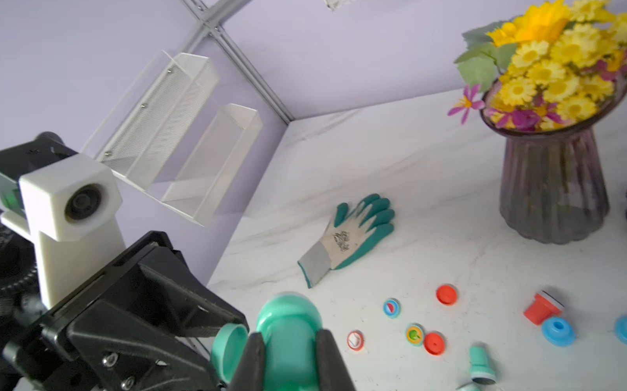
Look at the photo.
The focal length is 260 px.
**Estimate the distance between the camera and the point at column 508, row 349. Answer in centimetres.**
35.1

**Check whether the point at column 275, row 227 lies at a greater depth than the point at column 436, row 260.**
yes

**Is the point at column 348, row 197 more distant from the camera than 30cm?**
yes

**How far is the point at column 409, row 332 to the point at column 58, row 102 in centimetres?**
80.0

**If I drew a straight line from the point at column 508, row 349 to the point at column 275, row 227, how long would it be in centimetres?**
51.3

